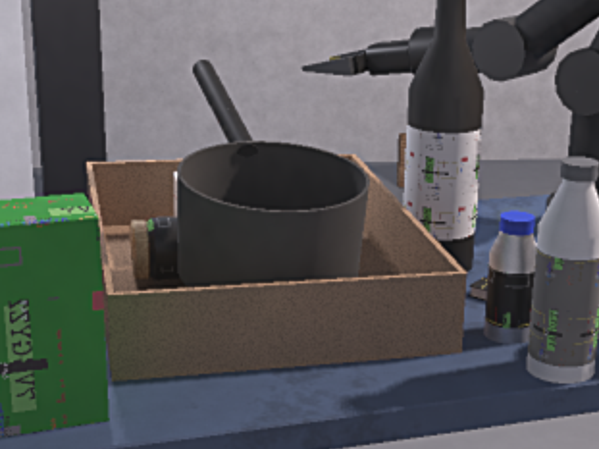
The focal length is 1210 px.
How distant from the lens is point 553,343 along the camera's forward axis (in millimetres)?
985

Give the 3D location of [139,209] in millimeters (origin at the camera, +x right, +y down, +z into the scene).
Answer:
(-177, -17, 1364)

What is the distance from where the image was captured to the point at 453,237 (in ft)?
4.005

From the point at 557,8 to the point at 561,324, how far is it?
50.4 cm

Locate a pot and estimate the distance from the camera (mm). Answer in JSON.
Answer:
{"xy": [264, 184], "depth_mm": 1171}

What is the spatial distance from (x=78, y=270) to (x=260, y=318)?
0.590ft

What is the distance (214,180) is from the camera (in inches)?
45.17

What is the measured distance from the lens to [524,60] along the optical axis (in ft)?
4.614

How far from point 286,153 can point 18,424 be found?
1.271 feet

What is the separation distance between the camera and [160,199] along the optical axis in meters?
1.365

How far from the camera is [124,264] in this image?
1245 millimetres

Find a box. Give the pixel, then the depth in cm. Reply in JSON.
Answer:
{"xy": [27, 313], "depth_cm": 87.9}

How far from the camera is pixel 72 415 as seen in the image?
2.997 ft

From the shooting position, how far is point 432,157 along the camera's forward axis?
3.923 feet

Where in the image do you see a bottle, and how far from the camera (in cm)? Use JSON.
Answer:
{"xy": [511, 280], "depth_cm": 105.1}

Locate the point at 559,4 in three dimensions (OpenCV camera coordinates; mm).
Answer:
(292, -247, 1352)
